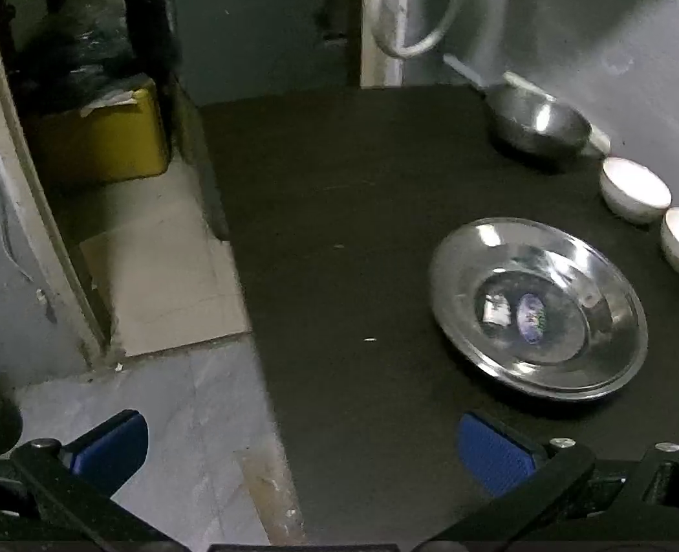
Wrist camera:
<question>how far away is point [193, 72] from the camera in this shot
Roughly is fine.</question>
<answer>110 cm</answer>
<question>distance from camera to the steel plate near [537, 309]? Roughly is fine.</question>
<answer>34 cm</answer>
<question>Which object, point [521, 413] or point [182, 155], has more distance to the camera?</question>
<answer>Point [182, 155]</answer>
